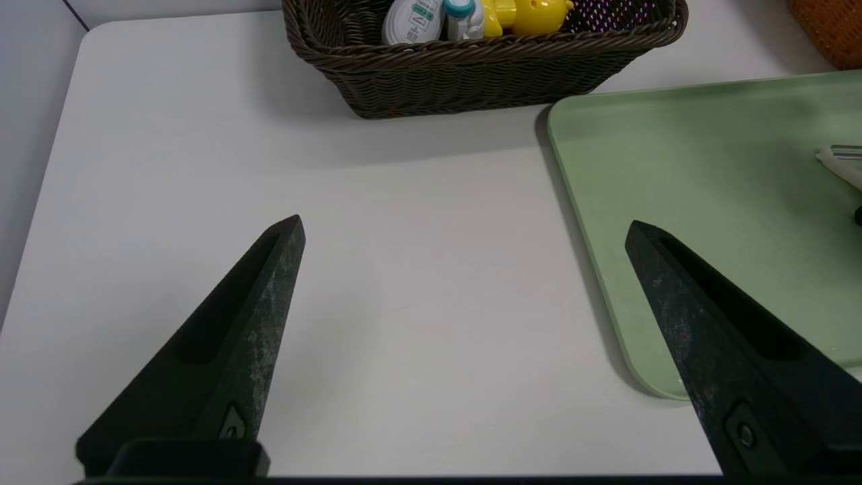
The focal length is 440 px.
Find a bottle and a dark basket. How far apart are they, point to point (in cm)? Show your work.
Bottle: at (423, 29), depth ≈ 36.4 cm
Dark basket: at (507, 71), depth ≈ 34.0 cm
Gap across the image ≈ 8.1 cm
Depth gap = 36.4 − 34.0 = 2.4 cm
Total distance = √(gap across the image² + depth gap²) = √(8.1² + 2.4²) = 8.4 cm
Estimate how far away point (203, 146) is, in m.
0.377
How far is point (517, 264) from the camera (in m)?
0.336
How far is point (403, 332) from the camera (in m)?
0.310
